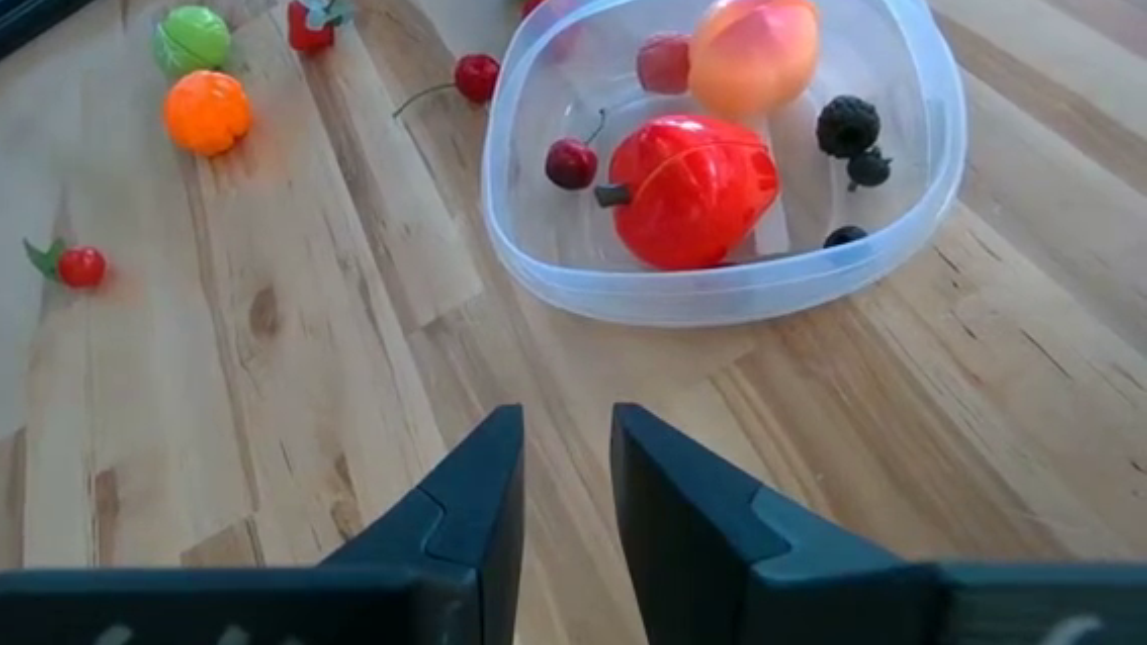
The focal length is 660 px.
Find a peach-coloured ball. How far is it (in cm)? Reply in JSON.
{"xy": [753, 45], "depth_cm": 26.2}
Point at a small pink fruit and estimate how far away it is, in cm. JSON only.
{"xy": [664, 53], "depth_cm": 31.4}
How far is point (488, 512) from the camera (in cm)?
6.8
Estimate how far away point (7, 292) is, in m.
0.439
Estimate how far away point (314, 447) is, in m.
0.297
